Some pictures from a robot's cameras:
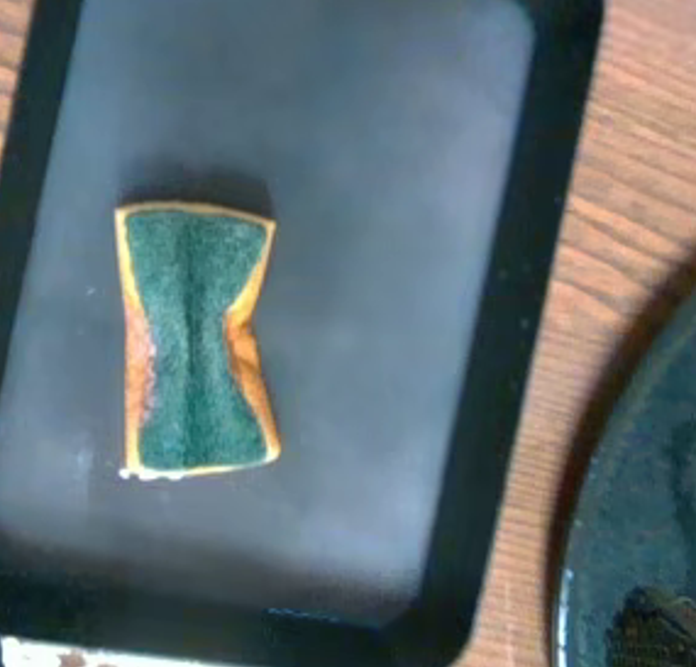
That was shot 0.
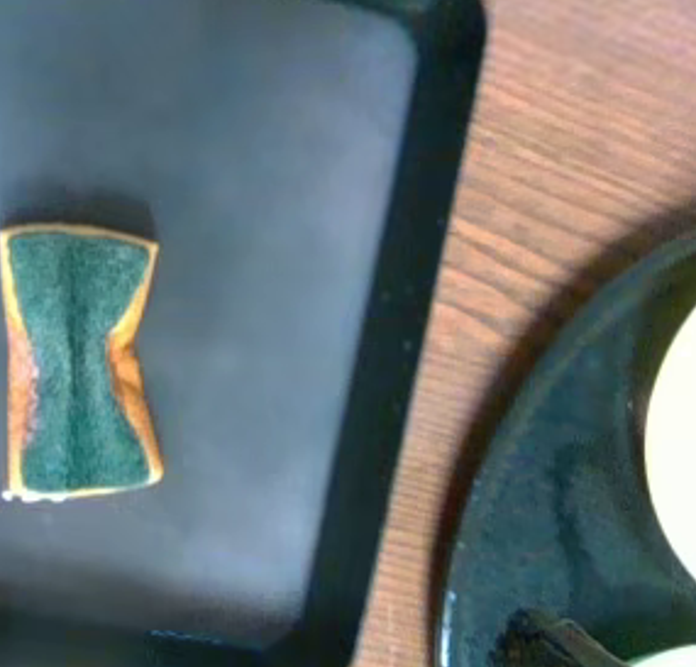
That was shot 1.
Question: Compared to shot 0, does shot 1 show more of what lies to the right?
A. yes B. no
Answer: A

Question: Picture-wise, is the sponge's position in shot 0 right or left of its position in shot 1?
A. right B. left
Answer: A

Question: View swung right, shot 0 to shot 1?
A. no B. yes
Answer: B

